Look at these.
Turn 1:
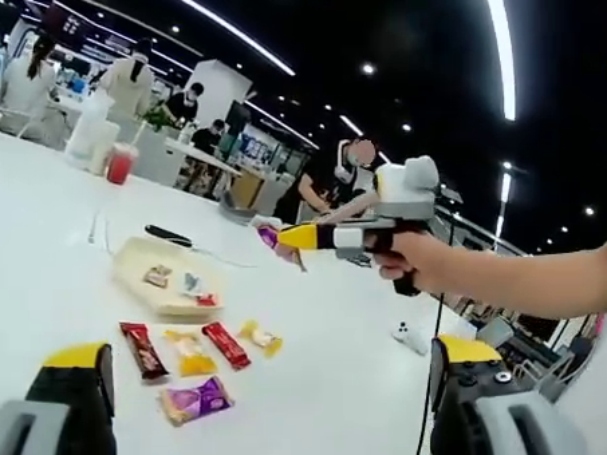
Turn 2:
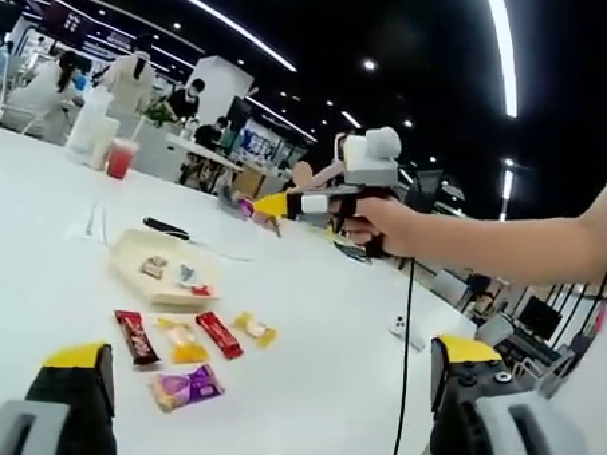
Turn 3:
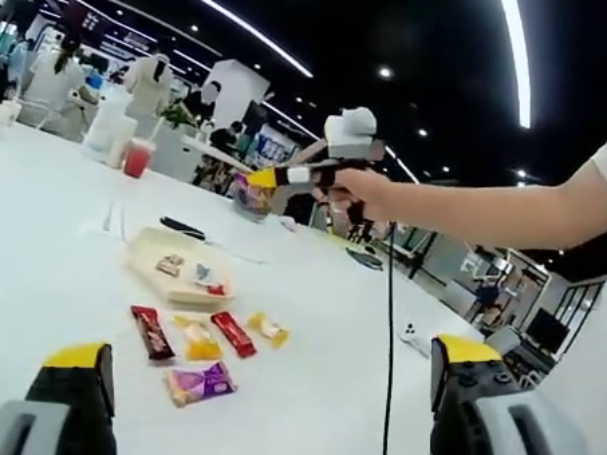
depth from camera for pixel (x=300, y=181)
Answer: 0.39m.
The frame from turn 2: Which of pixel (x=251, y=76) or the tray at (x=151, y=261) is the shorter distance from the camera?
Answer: The tray at (x=151, y=261) sits closer.
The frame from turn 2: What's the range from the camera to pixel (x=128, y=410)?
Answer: Depth: 0.19m.
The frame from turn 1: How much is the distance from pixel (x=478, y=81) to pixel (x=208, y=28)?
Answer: Around 4.61m, point to point.
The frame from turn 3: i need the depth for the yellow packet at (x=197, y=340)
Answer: The yellow packet at (x=197, y=340) sits about 0.32m away.
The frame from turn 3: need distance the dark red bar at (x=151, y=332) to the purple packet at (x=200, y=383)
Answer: That's roughly 0.09m.
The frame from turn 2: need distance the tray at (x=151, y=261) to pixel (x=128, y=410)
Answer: roughly 0.31m
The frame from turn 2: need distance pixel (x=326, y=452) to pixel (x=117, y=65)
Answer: It comes to 2.60m.
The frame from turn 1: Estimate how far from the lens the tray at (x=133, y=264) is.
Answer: Its depth is about 0.43m.
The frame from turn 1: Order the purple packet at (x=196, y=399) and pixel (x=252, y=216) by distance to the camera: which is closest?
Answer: The purple packet at (x=196, y=399) is nearer.
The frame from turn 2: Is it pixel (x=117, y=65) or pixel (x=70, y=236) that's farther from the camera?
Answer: Pixel (x=117, y=65) is more distant.
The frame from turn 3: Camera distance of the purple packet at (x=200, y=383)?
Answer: It's 0.26m away.
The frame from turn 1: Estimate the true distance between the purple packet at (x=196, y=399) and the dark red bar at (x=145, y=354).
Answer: Close to 0.08m.
